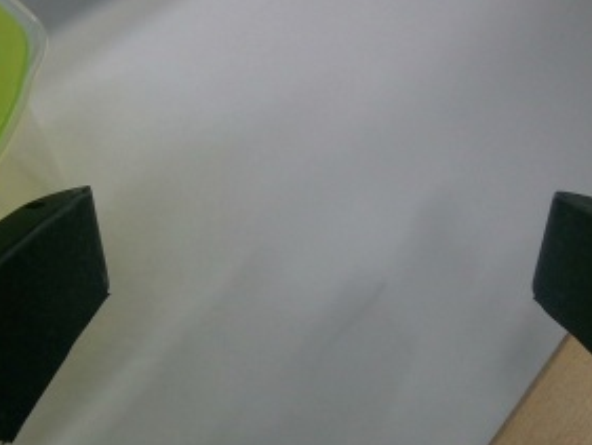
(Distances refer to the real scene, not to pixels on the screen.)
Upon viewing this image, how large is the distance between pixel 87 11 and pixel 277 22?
0.263ft

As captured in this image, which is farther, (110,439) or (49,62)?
(49,62)

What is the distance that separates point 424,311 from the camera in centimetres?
12.9

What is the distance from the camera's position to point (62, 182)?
150 millimetres

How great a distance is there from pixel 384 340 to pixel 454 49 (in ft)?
0.383

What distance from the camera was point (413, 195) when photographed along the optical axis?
0.482 ft

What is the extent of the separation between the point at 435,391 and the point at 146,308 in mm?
82

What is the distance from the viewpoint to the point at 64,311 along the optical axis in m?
0.075

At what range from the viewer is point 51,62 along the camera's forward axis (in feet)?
0.574

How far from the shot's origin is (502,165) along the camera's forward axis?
0.152m

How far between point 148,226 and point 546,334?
0.392ft

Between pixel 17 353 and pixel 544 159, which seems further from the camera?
pixel 544 159

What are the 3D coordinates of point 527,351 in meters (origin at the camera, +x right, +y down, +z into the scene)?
(0.063, 0.035, 0.124)

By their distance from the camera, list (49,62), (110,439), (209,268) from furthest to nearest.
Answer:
1. (49,62)
2. (209,268)
3. (110,439)

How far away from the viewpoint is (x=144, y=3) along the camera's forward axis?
7.50 inches

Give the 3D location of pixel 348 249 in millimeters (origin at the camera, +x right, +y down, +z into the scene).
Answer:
(16, 8, 138)

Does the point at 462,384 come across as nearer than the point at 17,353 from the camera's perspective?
No

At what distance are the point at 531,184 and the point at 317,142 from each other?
0.234 ft

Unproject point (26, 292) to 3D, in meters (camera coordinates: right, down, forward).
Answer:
(-0.039, 0.010, 0.066)

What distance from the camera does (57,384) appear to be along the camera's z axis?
0.120 m

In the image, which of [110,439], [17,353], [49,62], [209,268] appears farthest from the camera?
[49,62]

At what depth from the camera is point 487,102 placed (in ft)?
0.538

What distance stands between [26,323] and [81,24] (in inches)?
6.35
